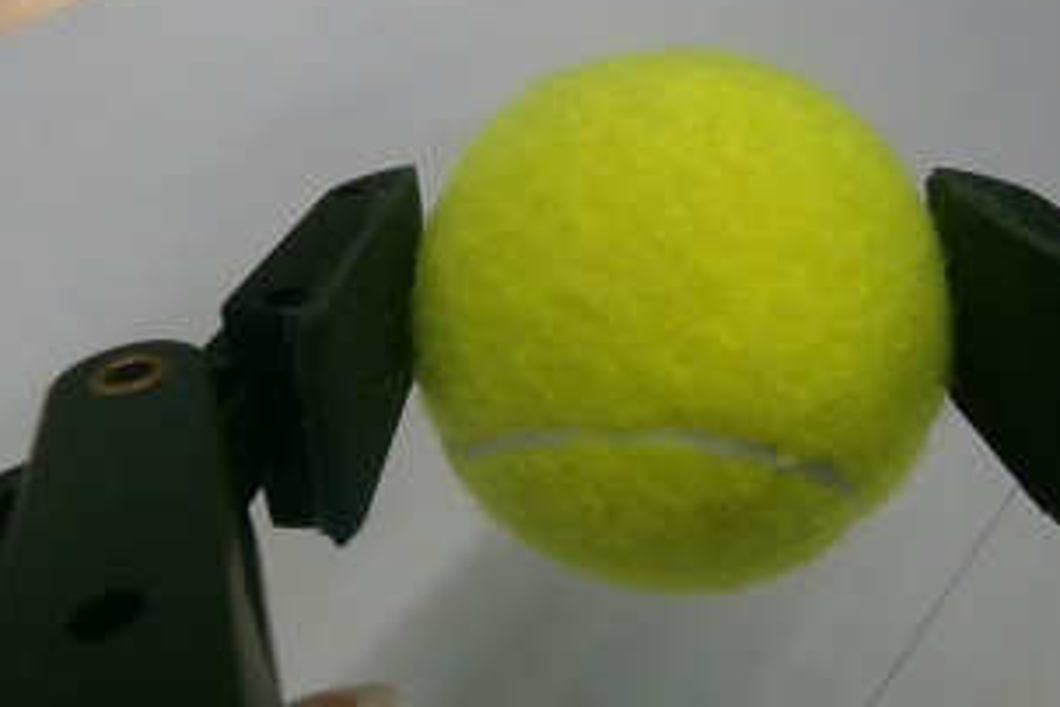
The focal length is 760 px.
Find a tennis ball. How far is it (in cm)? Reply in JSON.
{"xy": [680, 320], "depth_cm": 7.0}
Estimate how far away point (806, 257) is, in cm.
7.4
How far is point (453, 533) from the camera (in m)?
0.178
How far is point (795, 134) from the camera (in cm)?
7.9
